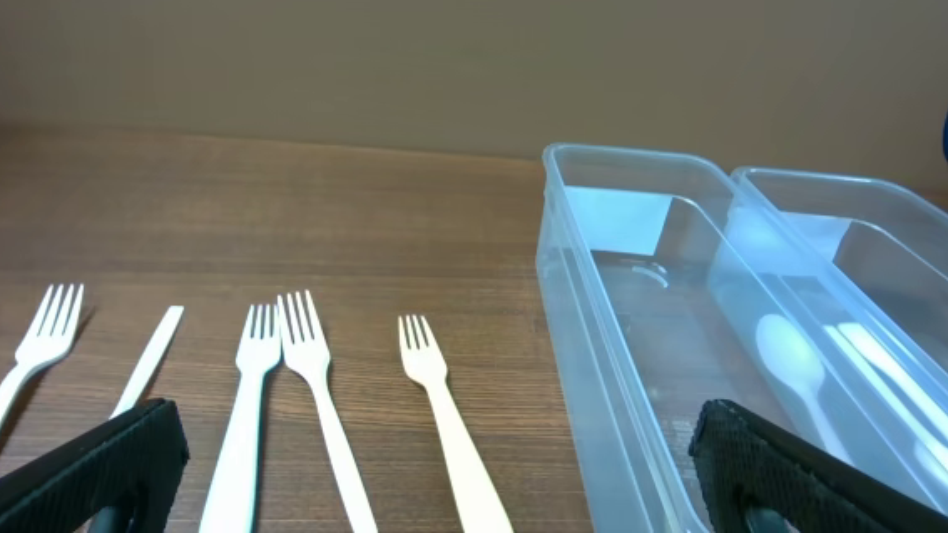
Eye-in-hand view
The white plastic fork at (44,350) is positioned to the gripper's left.
The gap from the gripper tips to the white spoon at (790,358) is around 32.6 cm.
The container at (667,258) sits 44.7 cm from the camera.
Aligning the TCP with the container at (667,258) requires a shift to the right.
